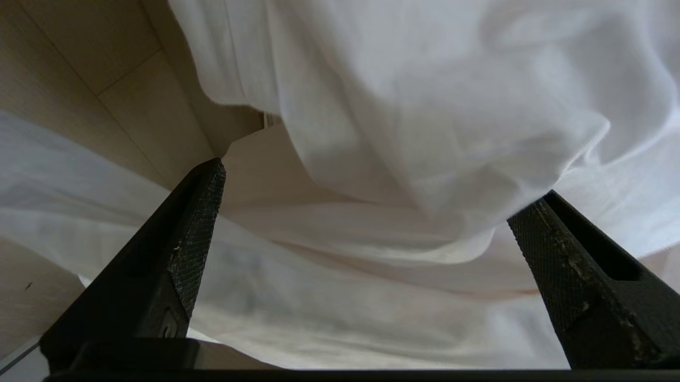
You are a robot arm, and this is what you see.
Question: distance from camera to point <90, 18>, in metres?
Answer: 0.444 metres.

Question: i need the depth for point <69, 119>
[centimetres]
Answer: 48.2 centimetres.

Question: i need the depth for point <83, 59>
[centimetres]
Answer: 46.2 centimetres.

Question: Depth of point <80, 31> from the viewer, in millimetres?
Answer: 442 millimetres.

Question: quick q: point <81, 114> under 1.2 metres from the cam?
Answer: Yes.

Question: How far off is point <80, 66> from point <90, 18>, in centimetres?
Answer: 6.3 centimetres.

